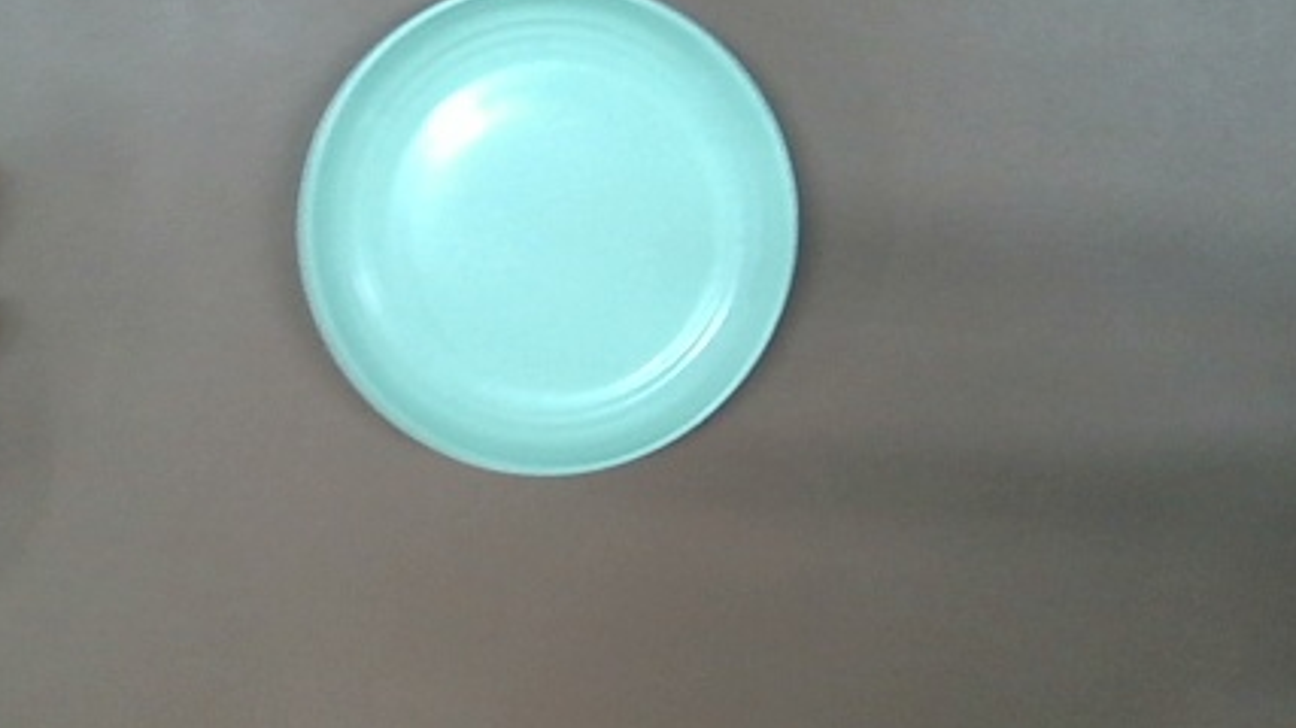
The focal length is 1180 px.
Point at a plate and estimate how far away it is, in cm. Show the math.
Pixel: (550, 189)
Endpoints: (298, 227), (796, 227)
Apparent size = 796 - 298 = 498 px
True size ~ 19.9 cm
Depth = focal length * true size / apparent size = 1180 * 19.9 / 498 = 47.2 cm
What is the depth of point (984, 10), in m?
0.47
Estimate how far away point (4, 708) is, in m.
0.56
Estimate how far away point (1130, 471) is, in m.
0.51
